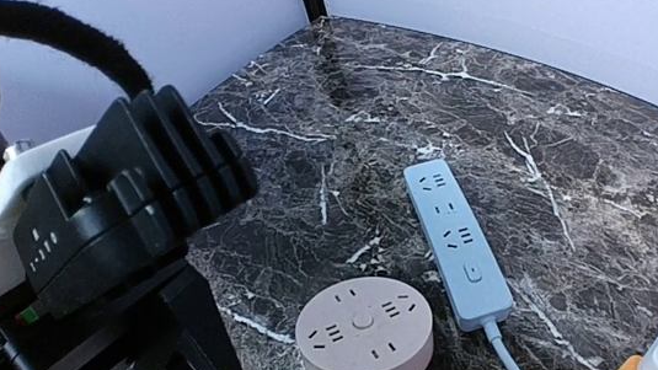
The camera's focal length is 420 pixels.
Q: how wide would u say the socket seen at [475, 285] is
1) 0.6 in
2) 1.8 in
3) 1.1 in
4) 0.4 in
A: 2
Q: Tell me the distance from the viewpoint to the socket seen at [475, 285].
1) 12.3 in
2) 24.5 in
A: 1
